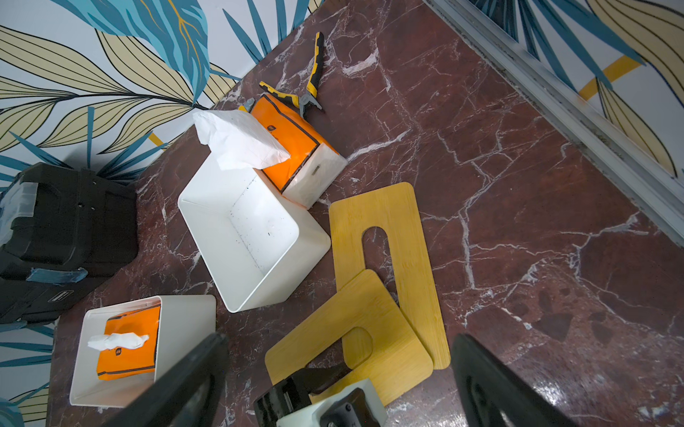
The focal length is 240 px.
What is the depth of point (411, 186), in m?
0.321
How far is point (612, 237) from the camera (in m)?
0.229
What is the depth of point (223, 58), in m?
0.526
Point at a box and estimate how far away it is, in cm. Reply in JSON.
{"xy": [262, 242], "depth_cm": 40.9}
